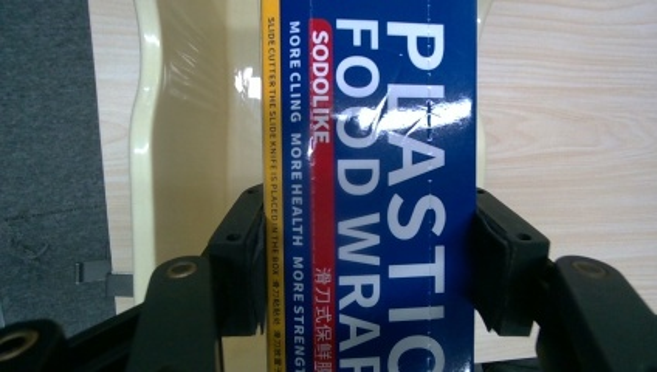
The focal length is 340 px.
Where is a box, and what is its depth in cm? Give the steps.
Pixel: (371, 61)
Edge pixels: (265, 185), (474, 185)
Apparent size = 474 - 265 = 209 px
Physical size ≈ 5.3 cm
Distance from the camera = focal length * physical size / apparent size = 340 * 5.3 / 209 = 8.6 cm
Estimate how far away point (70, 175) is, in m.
0.867
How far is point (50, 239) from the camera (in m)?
0.881
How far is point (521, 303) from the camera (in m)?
0.075
